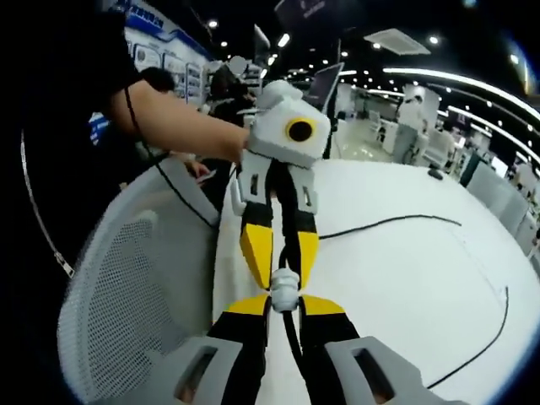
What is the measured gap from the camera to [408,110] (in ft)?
7.835

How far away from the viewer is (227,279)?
0.794 ft

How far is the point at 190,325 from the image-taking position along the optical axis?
0.588 feet

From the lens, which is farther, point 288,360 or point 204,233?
point 204,233

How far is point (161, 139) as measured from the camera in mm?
239

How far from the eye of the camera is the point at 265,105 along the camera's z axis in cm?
15.9

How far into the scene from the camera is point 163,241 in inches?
8.35

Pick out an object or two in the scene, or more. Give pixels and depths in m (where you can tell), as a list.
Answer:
- cable [291, 337]
- mesh chair [118, 304]
- gland [285, 288]: 0.114 m

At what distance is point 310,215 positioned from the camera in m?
0.168

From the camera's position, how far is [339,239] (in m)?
0.310

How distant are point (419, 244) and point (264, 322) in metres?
0.375

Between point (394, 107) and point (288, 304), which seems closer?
point (288, 304)

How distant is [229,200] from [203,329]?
0.958ft

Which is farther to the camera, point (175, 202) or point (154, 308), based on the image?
point (175, 202)

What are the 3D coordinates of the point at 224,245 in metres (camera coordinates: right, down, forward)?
(-0.089, 0.062, 0.298)

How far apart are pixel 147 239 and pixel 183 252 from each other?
6.4 centimetres

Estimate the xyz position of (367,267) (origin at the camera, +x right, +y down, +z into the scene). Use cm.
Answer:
(14.9, 9.4, 25.5)

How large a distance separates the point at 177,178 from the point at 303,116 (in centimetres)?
24.2
